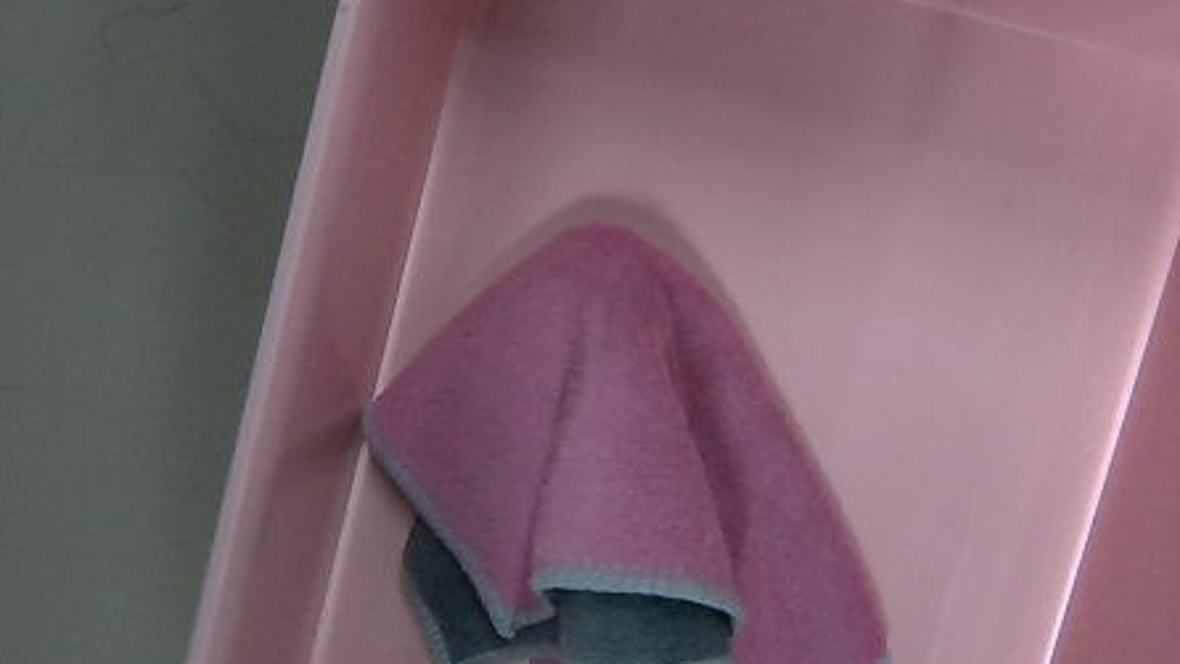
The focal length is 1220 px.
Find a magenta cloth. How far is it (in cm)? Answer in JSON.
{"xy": [588, 437], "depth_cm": 31.5}
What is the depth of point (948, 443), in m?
0.368
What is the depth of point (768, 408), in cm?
36.0
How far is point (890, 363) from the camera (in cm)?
36.7
